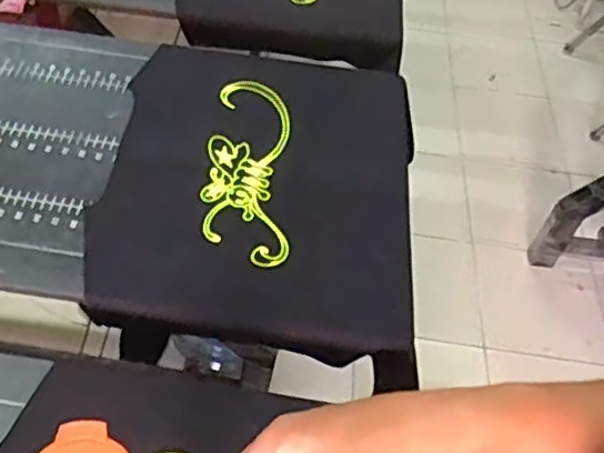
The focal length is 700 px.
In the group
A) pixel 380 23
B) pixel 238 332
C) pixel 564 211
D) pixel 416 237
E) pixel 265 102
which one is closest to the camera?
pixel 238 332

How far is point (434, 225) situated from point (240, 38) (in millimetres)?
1098

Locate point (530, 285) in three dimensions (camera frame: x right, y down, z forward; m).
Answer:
(0.642, 0.163, 2.067)

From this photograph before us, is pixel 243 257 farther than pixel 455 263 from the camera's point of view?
No

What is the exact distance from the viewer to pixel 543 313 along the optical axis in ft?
6.984

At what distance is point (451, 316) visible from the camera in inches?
83.60

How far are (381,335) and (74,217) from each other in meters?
0.345

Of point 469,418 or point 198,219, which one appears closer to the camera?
point 469,418

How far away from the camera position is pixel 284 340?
71.8 centimetres

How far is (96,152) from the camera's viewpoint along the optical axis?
0.799 meters

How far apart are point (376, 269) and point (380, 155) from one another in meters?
0.155

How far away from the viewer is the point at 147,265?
0.716m

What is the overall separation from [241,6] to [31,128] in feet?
1.387

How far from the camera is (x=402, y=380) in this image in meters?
0.936

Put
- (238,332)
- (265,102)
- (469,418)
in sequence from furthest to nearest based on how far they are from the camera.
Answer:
(265,102)
(238,332)
(469,418)

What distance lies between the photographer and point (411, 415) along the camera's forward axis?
1.192 ft

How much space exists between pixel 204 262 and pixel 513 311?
158.5cm

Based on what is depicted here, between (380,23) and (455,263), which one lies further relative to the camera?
(455,263)

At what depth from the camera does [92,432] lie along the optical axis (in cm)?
36.6

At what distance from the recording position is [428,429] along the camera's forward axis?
1.172 ft

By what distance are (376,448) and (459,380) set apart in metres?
1.506

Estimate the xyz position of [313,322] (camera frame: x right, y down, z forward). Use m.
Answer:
(0.010, 0.095, 0.710)

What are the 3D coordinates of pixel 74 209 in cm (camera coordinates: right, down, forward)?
(-24.9, -1.9, 74.5)
